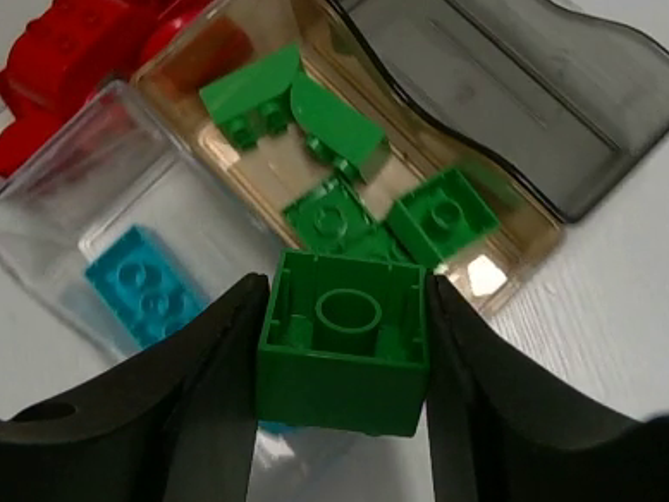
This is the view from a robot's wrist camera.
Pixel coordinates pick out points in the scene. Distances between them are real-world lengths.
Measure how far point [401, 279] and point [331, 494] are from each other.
17.6 centimeters.
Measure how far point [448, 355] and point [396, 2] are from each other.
26.5 centimeters.
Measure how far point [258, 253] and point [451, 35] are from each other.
14.0 centimeters.
